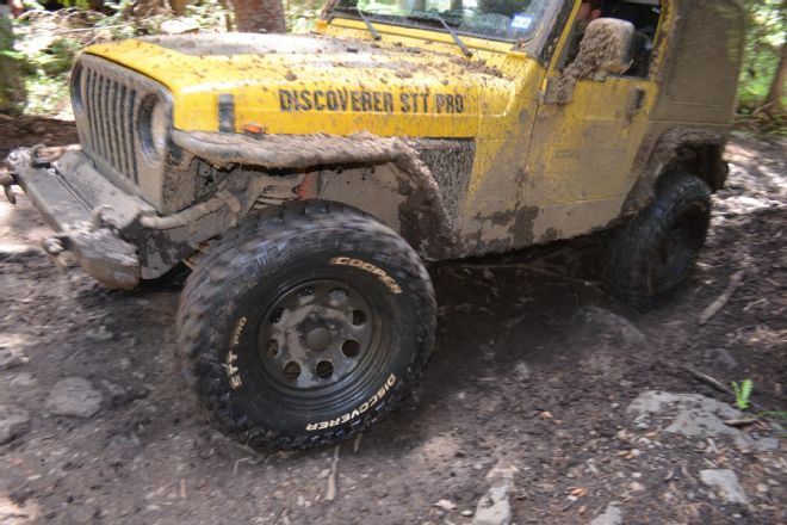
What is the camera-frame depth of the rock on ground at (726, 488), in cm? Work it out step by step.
Edges: (705, 469), (748, 503)
Physical span across the line of sight ≈ 21.3 cm
Apparent span = √((748 - 705)² + (503 - 469)²) = 55 px
Focal length ≈ 650 px
Depth = focal length · physical span / apparent span = 650 · 21.3 / 55 = 251.7 cm
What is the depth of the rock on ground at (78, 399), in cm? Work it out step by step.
Edges: (45, 400), (103, 400)
Physical span across the line of sight ≈ 25.5 cm
Apparent span = 103 - 45 = 58 px
Depth = focal length · physical span / apparent span = 650 · 25.5 / 58 = 285.8 cm
